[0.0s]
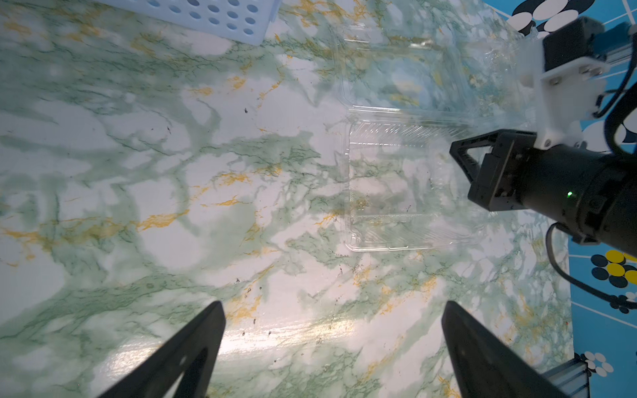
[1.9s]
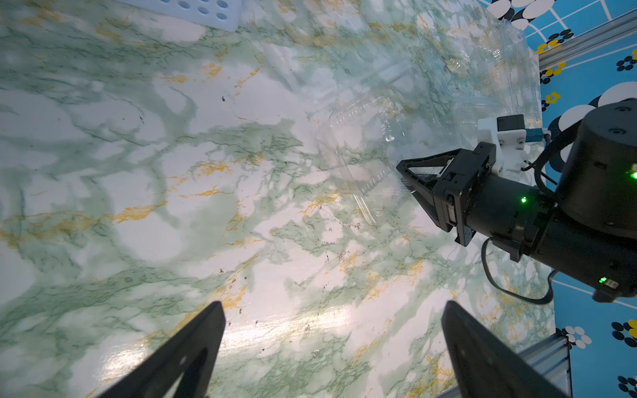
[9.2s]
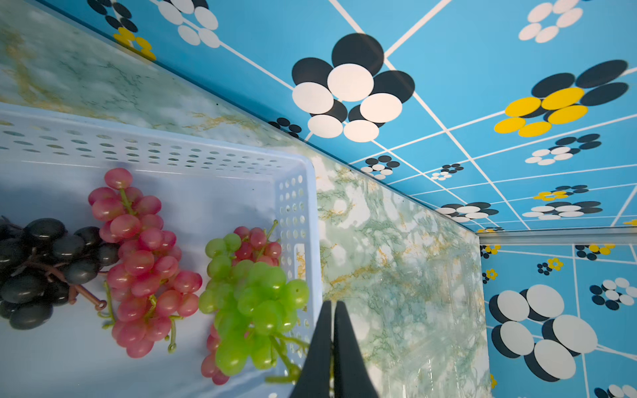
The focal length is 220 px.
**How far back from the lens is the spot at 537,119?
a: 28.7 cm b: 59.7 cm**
a

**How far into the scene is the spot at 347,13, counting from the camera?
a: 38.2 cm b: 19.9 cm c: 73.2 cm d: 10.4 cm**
b

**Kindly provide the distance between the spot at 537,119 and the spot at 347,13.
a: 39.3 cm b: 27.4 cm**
b

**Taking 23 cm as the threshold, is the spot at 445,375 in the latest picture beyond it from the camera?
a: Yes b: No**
a

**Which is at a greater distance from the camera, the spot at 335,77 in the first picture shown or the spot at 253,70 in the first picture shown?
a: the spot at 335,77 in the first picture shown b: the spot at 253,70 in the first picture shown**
a

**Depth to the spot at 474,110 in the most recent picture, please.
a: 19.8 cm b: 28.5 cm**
b

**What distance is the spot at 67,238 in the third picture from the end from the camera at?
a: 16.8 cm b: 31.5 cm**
a

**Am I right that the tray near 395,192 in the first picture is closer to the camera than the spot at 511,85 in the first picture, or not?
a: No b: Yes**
b

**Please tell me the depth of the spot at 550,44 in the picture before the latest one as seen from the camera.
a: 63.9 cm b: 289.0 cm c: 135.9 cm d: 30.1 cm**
a

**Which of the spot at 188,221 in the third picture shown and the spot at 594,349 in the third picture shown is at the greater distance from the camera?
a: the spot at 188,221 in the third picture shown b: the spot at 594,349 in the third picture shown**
b

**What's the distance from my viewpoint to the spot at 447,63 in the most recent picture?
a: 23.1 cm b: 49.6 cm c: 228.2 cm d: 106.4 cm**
a

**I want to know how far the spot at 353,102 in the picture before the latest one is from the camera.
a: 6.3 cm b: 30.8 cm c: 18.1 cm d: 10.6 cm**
b

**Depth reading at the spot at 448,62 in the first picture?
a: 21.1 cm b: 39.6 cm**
b

